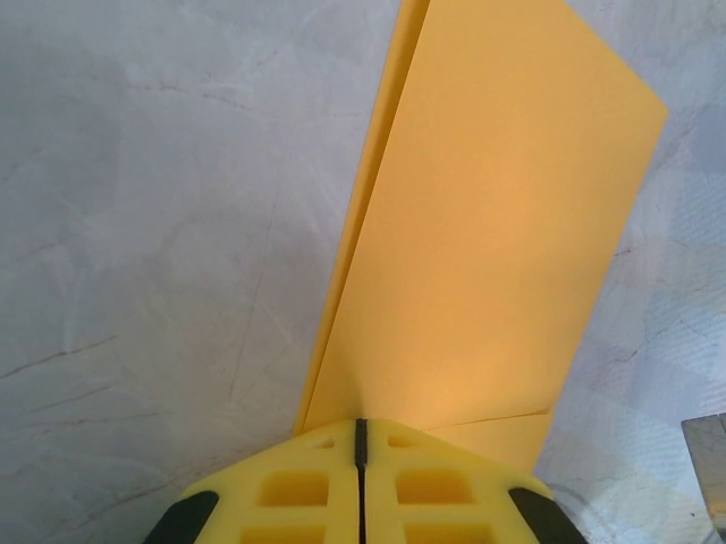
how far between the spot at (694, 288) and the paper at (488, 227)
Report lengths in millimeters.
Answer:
176
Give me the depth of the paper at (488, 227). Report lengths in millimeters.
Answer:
102
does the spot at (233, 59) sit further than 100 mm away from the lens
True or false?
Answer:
False
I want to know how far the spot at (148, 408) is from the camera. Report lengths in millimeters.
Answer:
65
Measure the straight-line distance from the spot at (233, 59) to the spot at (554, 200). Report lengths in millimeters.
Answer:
89
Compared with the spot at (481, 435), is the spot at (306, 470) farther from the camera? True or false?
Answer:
False
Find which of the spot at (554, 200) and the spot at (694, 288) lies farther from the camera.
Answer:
spot at (694, 288)
